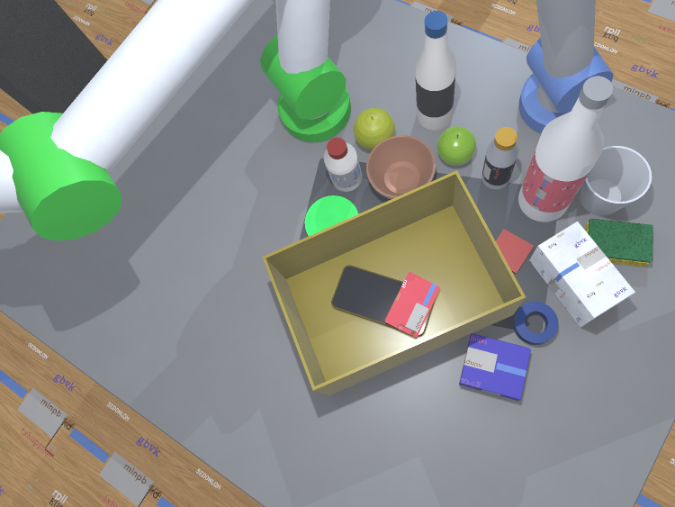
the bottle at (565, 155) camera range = 67.3cm.
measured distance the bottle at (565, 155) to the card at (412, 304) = 30.3cm.
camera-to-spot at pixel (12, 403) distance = 176.7cm.
